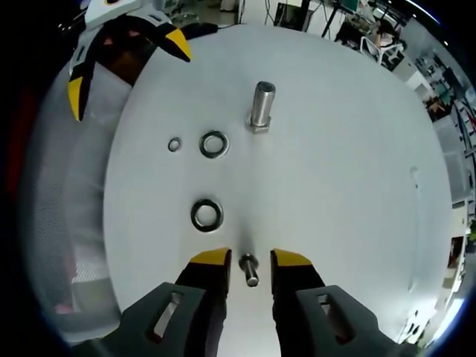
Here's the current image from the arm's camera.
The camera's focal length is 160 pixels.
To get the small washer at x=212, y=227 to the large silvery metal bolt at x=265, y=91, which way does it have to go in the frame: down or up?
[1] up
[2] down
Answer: [1]
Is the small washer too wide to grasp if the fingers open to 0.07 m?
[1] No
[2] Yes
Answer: [1]
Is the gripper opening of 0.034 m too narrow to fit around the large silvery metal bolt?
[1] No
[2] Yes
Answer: [1]
